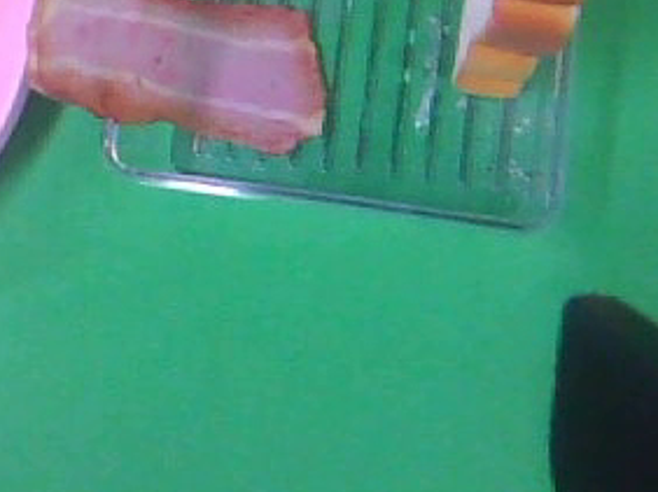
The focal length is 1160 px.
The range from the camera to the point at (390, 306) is 0.38 metres.
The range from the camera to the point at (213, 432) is 0.38 metres.
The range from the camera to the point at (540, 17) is 0.28 metres.
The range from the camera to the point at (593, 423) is 0.11 metres.
